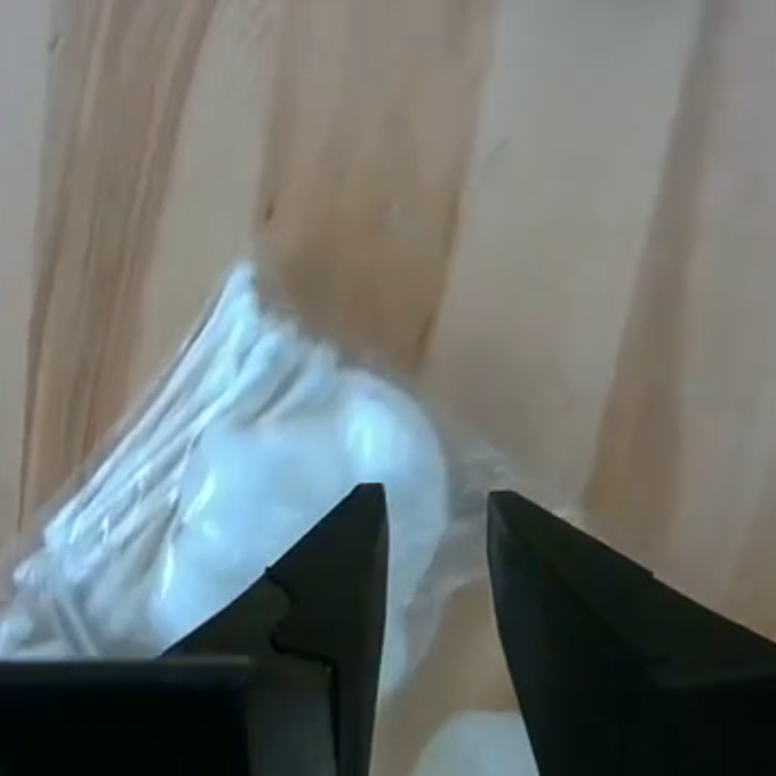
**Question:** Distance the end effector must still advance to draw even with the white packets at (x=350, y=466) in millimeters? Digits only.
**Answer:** 34

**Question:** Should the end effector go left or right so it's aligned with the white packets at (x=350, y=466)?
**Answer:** left

